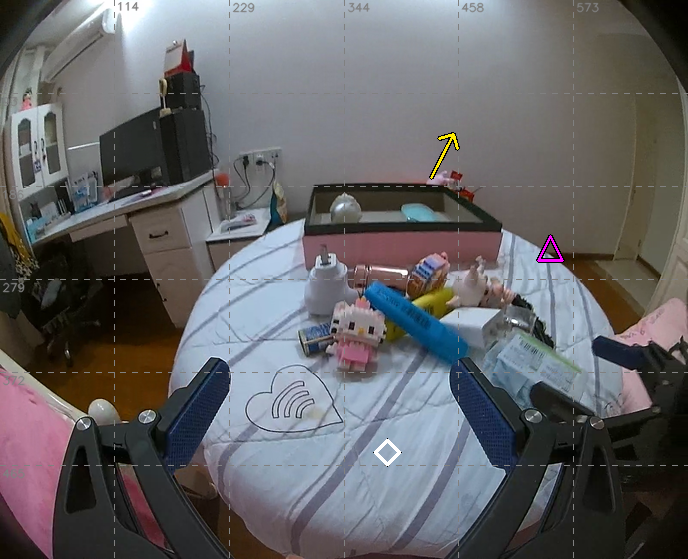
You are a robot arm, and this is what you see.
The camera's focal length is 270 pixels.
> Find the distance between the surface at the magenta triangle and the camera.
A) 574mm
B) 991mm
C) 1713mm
C
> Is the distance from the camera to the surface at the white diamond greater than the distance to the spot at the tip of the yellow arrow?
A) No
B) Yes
A
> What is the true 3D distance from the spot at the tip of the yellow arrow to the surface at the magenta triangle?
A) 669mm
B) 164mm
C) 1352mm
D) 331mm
C
